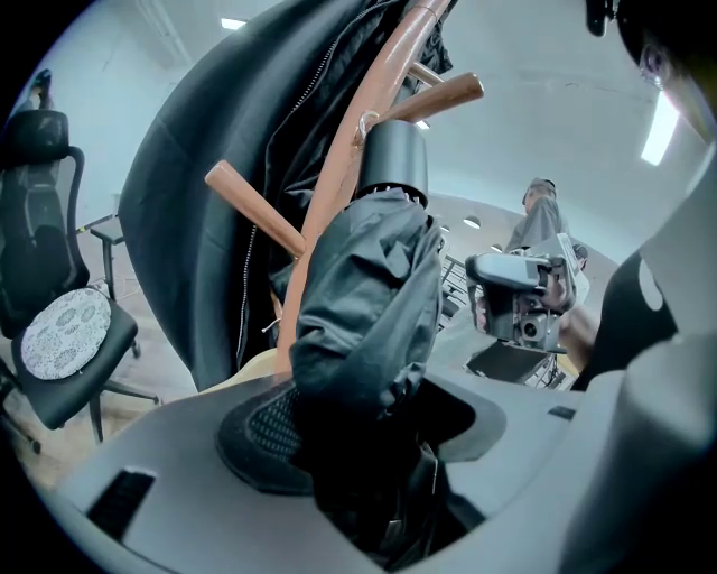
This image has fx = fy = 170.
The actual distance between pixel column 485, row 186 and the folded black umbrella at column 369, row 302 is close to 4443 millimetres.
Comparing the folded black umbrella at column 369, row 302 and pixel column 299, row 256, the more distant object is pixel column 299, row 256.
The distance between the lens and pixel column 338, row 149 is 114 millimetres.
The camera sees pixel column 219, row 330 at a depth of 176 millimetres.
